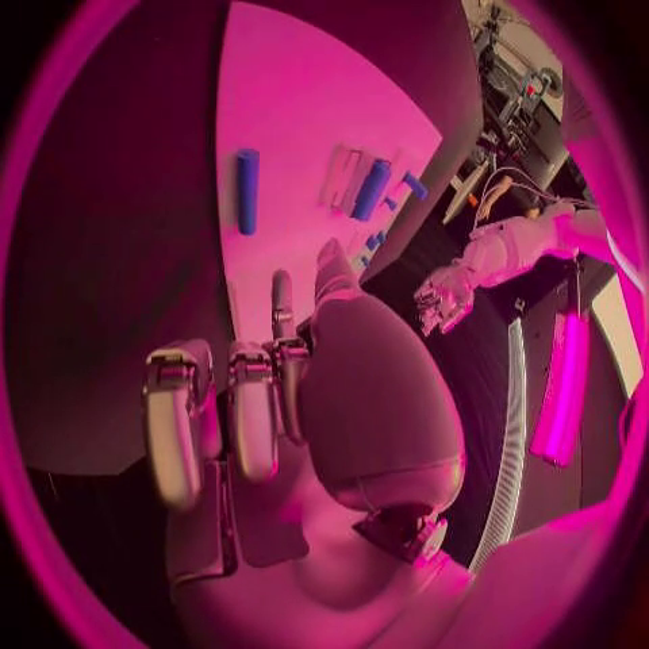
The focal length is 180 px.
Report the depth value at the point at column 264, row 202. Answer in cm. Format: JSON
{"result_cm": 13.4}
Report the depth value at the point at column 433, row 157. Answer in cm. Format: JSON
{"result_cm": 27.3}
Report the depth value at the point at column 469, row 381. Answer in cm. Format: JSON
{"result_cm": 124.8}
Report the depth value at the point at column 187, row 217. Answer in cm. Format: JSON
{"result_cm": 9.7}
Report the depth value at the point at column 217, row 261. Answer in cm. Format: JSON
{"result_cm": 14.4}
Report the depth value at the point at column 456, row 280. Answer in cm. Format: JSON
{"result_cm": 31.8}
